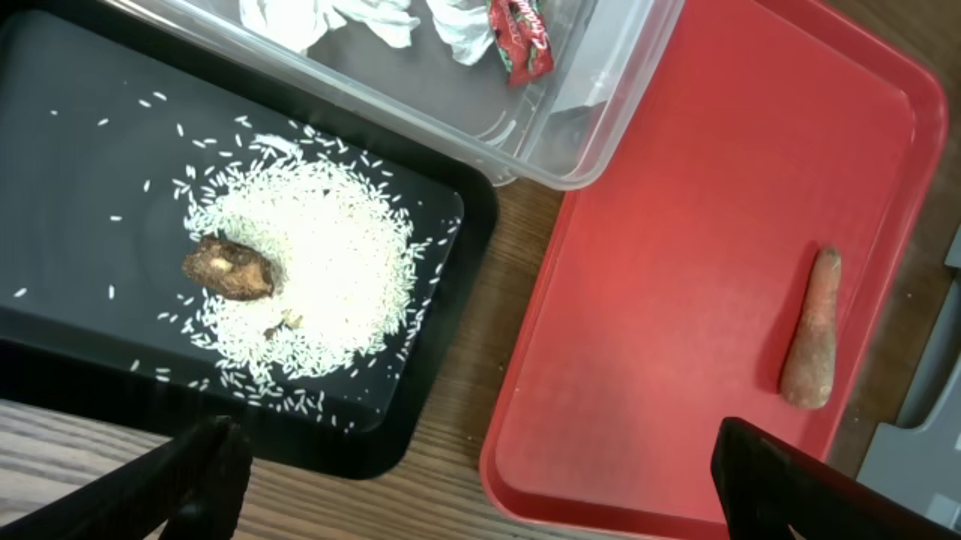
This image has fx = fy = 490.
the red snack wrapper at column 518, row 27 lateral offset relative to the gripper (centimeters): right by 2
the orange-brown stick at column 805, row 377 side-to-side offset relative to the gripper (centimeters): right by 25
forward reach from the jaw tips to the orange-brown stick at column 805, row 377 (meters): 0.23
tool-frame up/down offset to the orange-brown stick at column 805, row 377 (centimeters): down by 16
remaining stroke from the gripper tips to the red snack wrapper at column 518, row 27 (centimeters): 23
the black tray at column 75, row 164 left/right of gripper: left
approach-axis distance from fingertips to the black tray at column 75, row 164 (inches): 7
